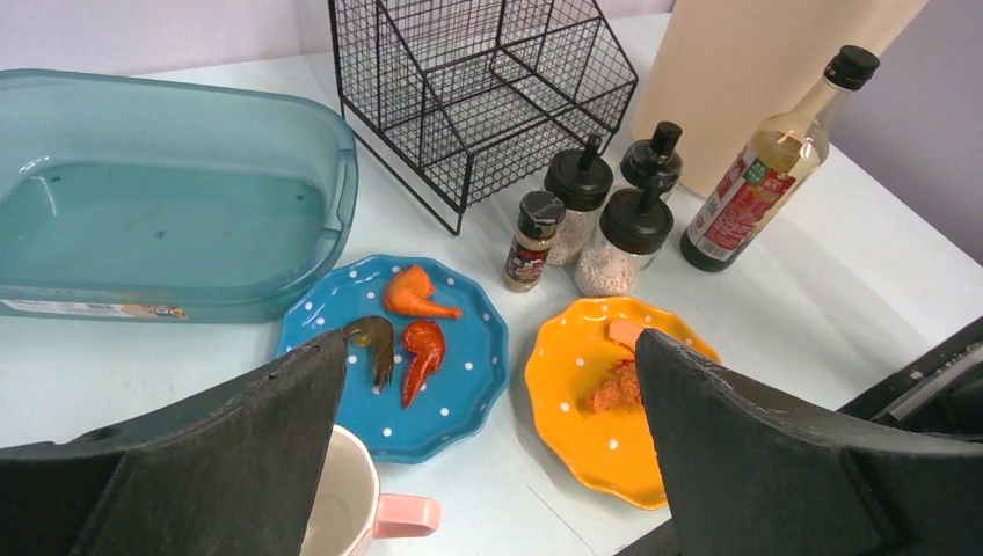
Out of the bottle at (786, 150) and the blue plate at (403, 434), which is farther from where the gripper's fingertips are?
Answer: bottle
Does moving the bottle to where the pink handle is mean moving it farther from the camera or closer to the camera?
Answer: closer
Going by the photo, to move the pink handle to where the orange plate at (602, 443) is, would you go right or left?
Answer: right
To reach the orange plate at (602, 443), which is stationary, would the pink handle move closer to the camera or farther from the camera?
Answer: farther
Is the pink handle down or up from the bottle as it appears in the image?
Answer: down
